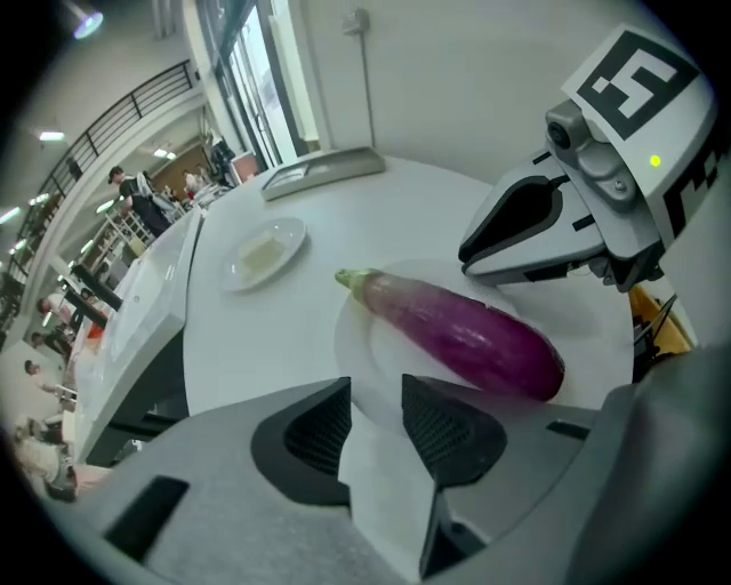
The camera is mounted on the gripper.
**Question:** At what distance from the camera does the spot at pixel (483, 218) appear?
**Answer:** 12.6 cm

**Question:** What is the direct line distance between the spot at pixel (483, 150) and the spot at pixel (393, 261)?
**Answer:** 50.9 cm

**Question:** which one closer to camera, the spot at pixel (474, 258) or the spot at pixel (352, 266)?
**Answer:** The spot at pixel (474, 258)

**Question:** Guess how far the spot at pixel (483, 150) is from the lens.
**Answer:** 35.5 cm

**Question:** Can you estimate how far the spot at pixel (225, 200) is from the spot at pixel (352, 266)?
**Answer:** 65.0 cm

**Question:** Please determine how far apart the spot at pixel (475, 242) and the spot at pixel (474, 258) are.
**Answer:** 1.7 cm

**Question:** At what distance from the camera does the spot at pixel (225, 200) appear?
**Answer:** 47.5 cm

